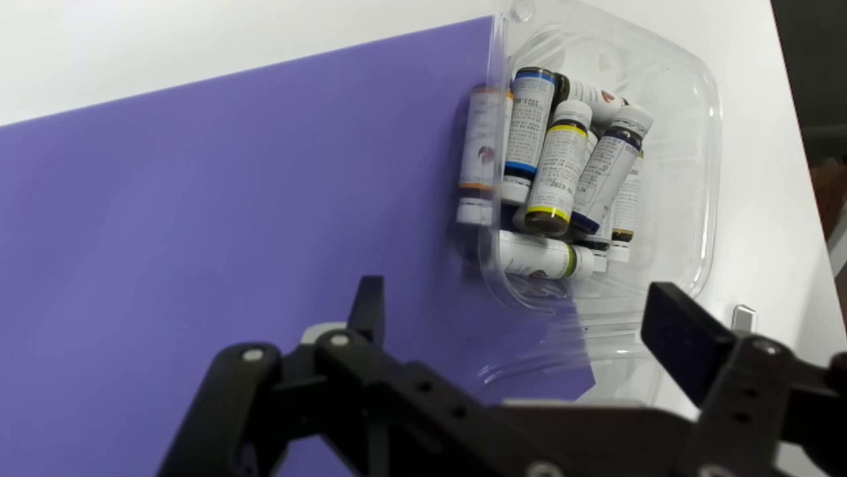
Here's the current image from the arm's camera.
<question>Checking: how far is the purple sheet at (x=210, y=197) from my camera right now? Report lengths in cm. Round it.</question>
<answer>Approximately 22 cm.</answer>
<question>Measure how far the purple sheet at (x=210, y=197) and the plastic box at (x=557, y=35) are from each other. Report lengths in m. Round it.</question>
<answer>Approximately 0.23 m.</answer>
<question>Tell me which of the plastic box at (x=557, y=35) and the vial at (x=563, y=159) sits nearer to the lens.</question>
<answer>The vial.</answer>
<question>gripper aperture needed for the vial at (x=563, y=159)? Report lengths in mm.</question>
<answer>Approximately 24 mm.</answer>
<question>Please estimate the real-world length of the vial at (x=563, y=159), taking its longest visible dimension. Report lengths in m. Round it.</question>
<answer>Approximately 0.08 m.</answer>
